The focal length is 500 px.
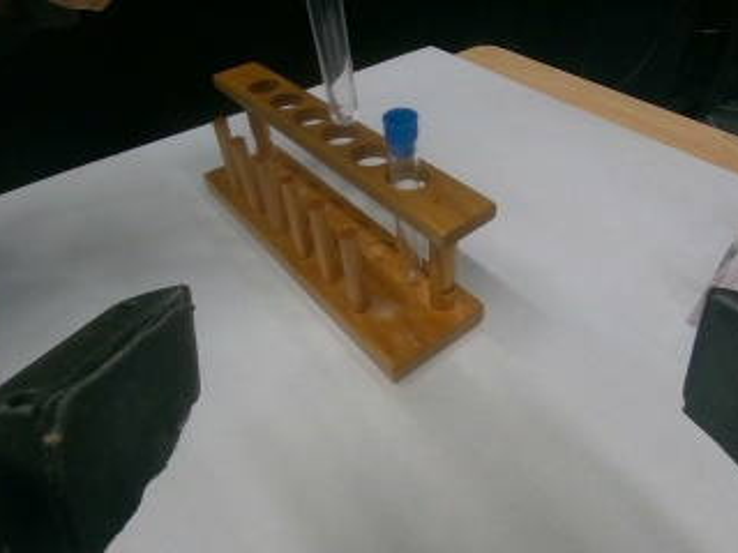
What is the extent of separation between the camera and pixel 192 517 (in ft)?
0.744

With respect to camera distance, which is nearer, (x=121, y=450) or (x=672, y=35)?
(x=121, y=450)

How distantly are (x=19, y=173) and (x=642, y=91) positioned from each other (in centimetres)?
161.4

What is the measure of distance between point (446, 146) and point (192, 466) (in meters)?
0.321

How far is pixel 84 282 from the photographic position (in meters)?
0.345

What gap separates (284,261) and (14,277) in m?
0.190

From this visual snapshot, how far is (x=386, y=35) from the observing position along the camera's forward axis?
54.78 inches

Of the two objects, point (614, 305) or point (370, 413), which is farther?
point (614, 305)

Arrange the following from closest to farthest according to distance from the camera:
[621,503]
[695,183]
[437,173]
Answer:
1. [621,503]
2. [437,173]
3. [695,183]

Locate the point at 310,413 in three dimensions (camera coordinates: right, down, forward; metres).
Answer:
(-0.030, 0.071, 0.260)

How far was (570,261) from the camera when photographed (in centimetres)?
32.6

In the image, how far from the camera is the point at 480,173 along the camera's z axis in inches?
15.88

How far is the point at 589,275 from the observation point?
316 millimetres

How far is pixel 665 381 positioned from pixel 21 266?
418mm

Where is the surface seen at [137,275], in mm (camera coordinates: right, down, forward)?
(-157, -1, 346)

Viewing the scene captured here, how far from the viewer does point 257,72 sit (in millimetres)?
364

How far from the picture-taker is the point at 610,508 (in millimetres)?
214

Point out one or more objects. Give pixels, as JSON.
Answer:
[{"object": "brown wooden test-tube rack", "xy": [363, 236]}]
